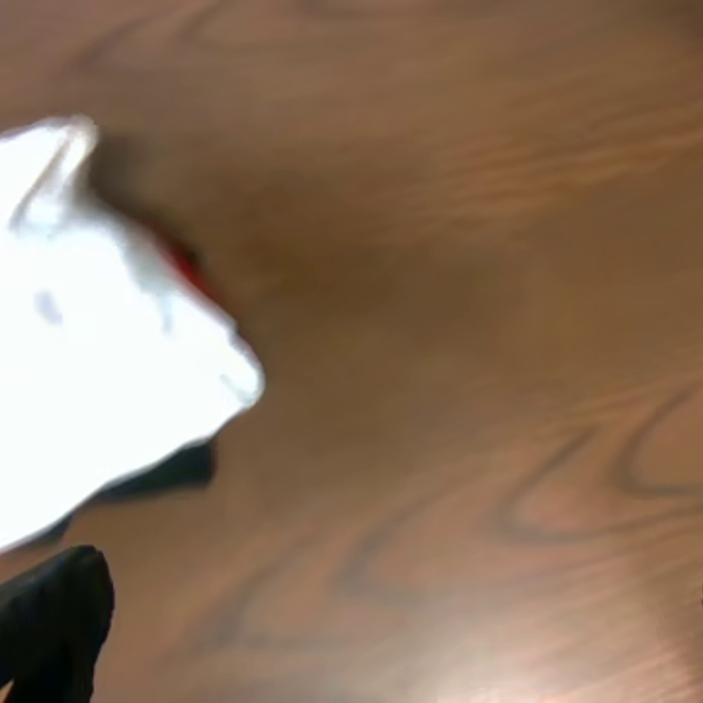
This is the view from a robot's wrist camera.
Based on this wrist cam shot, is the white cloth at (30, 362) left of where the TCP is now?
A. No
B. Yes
B
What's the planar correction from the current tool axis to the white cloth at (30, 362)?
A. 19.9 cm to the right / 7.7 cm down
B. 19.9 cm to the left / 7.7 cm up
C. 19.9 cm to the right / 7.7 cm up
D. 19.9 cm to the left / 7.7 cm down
D
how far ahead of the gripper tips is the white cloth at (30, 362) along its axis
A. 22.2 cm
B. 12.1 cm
A
